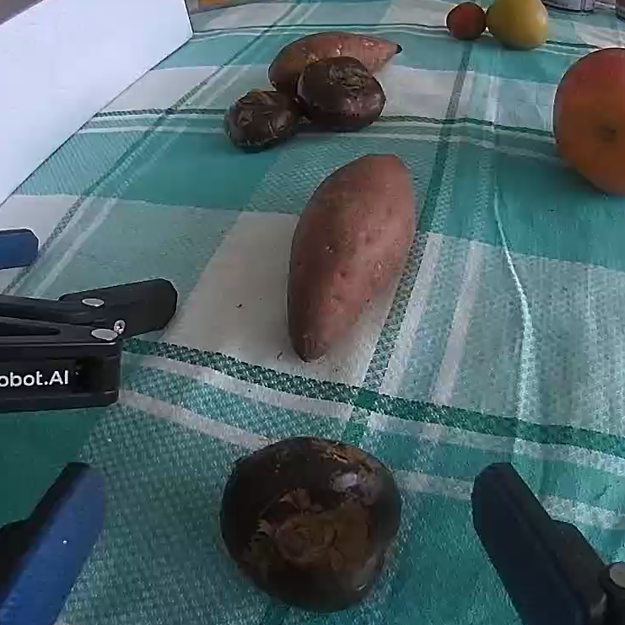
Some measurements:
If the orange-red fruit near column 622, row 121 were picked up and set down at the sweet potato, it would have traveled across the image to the left.
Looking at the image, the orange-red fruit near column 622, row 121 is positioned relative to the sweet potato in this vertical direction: up.
